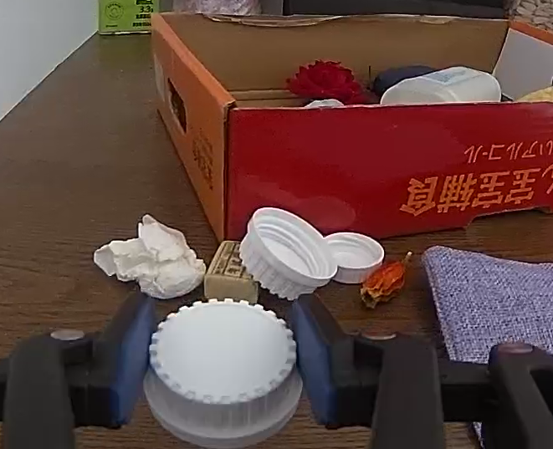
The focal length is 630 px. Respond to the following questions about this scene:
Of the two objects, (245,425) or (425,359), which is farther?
(245,425)

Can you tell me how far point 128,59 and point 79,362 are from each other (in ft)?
1.779

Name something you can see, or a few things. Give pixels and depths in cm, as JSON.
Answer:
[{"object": "red cardboard box", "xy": [448, 172], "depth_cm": 29.6}, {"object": "red flower", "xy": [325, 82], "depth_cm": 44.6}, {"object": "table", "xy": [30, 197], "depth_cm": 32.3}, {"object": "white ribbed lid", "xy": [222, 369], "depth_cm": 12.7}]

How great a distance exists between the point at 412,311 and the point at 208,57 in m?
0.284

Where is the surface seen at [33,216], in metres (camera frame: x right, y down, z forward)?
(-0.125, -0.003, 0.306)

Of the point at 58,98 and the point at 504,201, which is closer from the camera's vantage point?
the point at 504,201

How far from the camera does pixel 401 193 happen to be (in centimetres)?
29.4

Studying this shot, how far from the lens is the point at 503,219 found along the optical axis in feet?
1.092

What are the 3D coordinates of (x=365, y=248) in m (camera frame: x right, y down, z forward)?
(0.040, 0.011, 0.284)

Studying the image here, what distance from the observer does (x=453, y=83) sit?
323 millimetres

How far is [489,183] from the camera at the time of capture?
0.309 meters

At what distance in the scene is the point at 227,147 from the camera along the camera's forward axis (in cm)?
25.6

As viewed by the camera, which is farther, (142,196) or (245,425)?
(142,196)

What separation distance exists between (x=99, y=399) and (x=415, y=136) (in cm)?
21.7

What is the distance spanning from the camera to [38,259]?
270mm

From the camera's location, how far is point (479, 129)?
28.7 cm

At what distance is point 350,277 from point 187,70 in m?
0.134

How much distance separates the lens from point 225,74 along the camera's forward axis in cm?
47.2
